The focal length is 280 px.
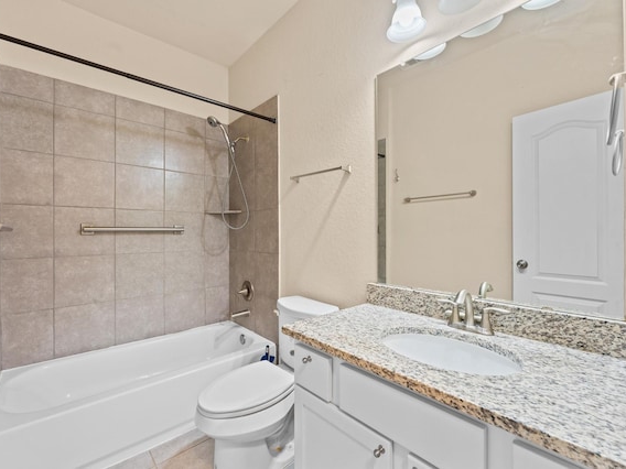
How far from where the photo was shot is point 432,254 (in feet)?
4.04

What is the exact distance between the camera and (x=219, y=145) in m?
2.49

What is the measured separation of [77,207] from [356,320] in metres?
1.94

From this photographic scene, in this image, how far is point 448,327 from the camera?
40.8 inches

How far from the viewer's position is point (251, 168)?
2.25 m

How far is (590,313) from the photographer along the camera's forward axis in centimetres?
86

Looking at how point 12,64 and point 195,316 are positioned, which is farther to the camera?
point 195,316

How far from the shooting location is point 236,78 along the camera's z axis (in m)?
2.46

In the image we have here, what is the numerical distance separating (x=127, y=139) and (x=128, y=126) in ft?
0.33

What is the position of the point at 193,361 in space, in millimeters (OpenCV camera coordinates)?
(-956, 1014, 2222)

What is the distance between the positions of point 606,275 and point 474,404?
64 cm

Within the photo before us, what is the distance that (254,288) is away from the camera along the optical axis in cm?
225

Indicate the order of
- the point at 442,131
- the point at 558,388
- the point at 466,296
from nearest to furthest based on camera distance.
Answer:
the point at 558,388 → the point at 466,296 → the point at 442,131

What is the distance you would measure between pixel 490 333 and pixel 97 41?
282 cm

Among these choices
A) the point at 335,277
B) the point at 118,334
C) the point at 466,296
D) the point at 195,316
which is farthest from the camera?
the point at 195,316

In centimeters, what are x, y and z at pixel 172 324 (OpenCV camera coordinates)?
(-113, 72, 223)

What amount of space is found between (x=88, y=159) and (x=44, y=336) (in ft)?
3.82

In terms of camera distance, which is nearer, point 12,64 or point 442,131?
point 442,131

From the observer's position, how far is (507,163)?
1023 mm

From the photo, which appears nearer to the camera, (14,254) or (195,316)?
(14,254)

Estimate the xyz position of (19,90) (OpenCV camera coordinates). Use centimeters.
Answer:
(-175, -86, 163)

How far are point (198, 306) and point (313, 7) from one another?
7.55 ft

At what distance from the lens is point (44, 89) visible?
1709mm
